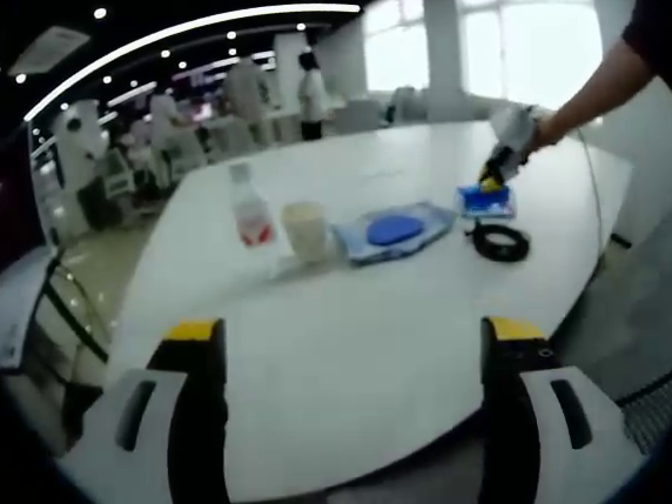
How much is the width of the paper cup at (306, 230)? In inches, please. 2.3 in
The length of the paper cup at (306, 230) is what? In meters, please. 0.096 m
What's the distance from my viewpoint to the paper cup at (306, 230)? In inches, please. 13.5 in
